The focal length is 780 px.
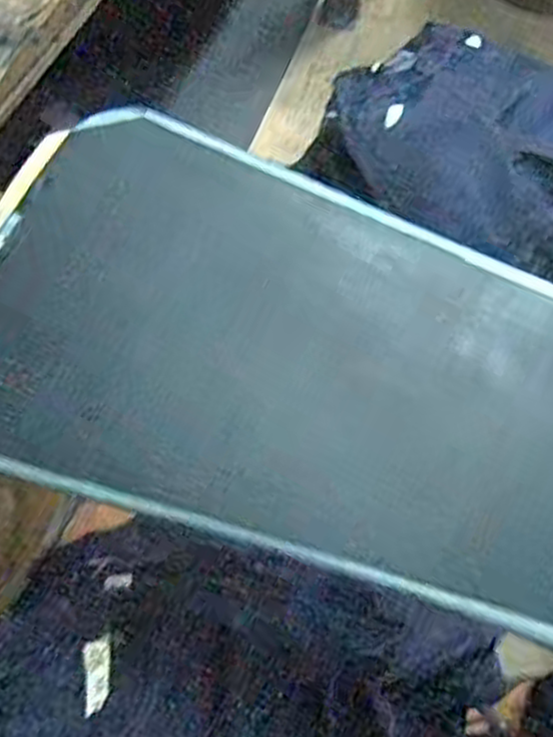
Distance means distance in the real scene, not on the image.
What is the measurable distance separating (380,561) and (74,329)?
0.23 meters

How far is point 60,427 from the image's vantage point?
47.2 centimetres

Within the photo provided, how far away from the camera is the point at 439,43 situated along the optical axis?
3.797ft

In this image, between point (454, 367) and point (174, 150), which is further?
point (174, 150)

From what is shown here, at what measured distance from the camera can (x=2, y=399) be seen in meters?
0.48

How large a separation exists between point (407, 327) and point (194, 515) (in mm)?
166

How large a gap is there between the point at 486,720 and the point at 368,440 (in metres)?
0.42

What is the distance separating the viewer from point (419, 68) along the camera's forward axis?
3.773 ft

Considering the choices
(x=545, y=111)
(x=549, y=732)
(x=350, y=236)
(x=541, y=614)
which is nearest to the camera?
(x=541, y=614)

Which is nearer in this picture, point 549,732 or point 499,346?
point 499,346

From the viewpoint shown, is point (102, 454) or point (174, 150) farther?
point (174, 150)

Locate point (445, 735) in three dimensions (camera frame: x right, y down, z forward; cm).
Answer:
(15.5, 32.9, 75.5)

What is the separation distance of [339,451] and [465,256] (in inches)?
5.78

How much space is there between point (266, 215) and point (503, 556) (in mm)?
253

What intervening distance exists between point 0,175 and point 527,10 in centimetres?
134.8

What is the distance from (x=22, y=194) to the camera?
524 millimetres

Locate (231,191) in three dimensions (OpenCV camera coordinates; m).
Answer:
(-0.030, -0.120, 0.518)

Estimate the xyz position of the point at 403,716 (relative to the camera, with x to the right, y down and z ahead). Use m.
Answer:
(0.117, 0.312, 0.757)

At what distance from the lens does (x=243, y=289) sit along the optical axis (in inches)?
19.58

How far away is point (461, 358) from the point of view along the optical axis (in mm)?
474

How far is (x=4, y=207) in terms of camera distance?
1.717 feet

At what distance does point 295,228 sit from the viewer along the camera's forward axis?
505 millimetres

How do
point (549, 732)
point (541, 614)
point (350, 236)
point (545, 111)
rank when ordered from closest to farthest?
point (541, 614) → point (350, 236) → point (549, 732) → point (545, 111)
